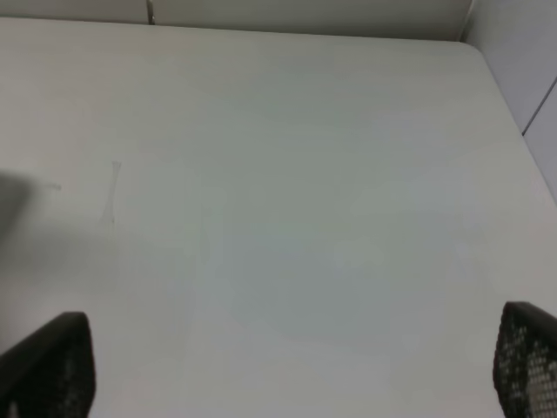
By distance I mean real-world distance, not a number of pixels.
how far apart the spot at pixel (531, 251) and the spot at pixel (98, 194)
39.6 centimetres
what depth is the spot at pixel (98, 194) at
48.1 centimetres
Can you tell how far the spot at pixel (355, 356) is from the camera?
40.2 centimetres
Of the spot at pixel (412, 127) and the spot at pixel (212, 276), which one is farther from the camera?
The spot at pixel (412, 127)
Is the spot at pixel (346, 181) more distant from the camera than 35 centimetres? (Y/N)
Y
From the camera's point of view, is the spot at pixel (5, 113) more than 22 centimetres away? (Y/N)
Y
